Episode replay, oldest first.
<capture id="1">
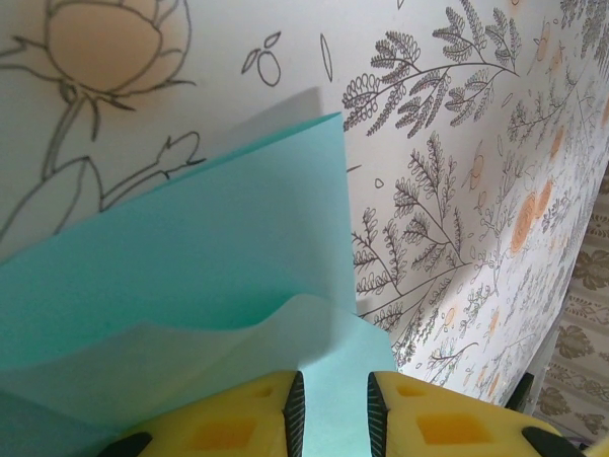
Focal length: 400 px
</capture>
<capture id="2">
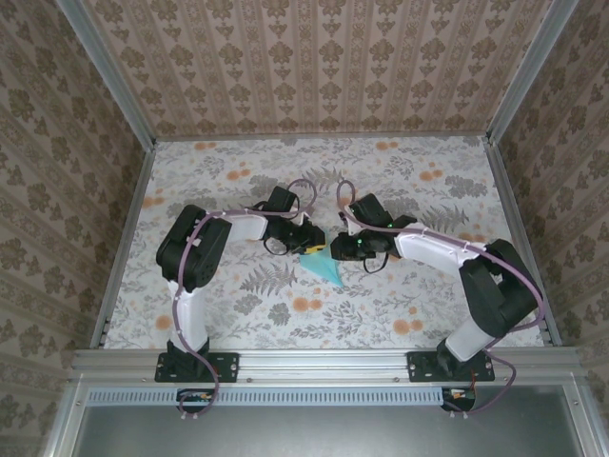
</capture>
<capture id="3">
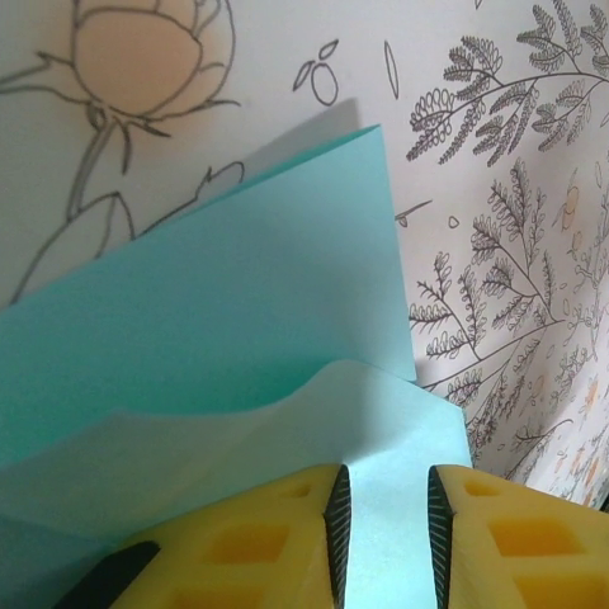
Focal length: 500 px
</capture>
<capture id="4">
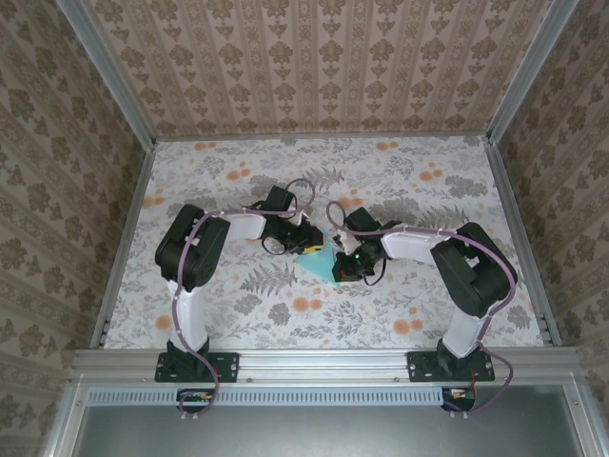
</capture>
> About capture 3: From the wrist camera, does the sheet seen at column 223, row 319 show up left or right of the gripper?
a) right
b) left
b) left
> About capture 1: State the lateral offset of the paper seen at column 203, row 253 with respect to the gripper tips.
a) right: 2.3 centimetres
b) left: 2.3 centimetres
b) left: 2.3 centimetres
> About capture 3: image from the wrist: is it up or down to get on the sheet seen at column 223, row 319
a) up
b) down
a) up
